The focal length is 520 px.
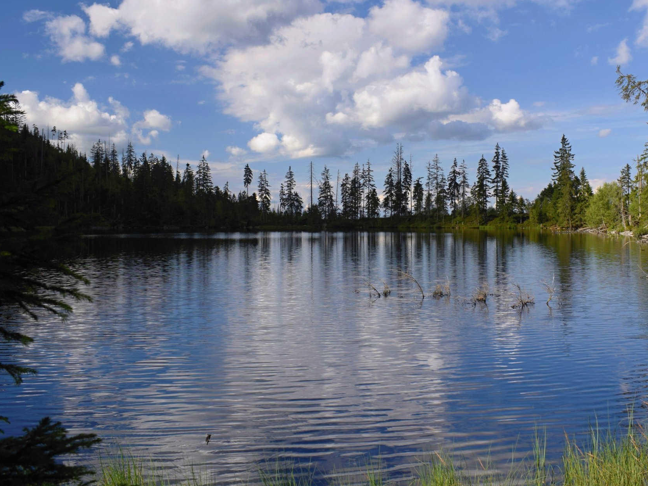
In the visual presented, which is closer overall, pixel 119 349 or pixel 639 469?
pixel 639 469

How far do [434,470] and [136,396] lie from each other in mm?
8144

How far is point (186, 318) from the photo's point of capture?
72.4 feet

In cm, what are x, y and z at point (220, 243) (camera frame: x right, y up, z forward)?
(-1378, -3, 7218)

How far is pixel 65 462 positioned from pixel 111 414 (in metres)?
2.58

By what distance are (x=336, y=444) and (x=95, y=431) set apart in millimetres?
4878

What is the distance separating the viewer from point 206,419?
11242 millimetres

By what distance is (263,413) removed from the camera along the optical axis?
11486 millimetres

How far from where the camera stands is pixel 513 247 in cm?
6005

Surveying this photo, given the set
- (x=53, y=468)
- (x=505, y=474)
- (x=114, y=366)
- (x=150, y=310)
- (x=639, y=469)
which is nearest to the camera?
(x=53, y=468)

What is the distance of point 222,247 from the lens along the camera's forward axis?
64666mm

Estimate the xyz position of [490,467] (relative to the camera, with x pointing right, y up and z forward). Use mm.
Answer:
(2691, -3594, 8294)

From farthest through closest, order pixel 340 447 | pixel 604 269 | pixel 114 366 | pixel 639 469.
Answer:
pixel 604 269, pixel 114 366, pixel 340 447, pixel 639 469

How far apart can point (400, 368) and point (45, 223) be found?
1183cm

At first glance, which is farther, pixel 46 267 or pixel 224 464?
pixel 224 464

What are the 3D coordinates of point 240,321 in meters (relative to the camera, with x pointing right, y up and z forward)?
(-3.30, -3.12, 21.55)

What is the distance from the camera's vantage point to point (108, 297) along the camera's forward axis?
27161mm

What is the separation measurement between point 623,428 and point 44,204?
1042 centimetres

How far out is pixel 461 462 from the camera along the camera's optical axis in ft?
27.8

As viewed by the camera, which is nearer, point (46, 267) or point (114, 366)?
point (46, 267)

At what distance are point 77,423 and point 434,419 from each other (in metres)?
7.16

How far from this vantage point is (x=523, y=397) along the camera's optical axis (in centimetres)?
1184

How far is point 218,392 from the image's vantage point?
13019 millimetres
